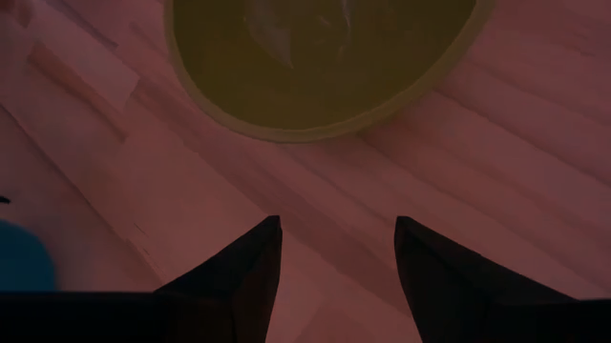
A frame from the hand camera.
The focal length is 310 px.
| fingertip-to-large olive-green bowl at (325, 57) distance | 0.161 meters. |
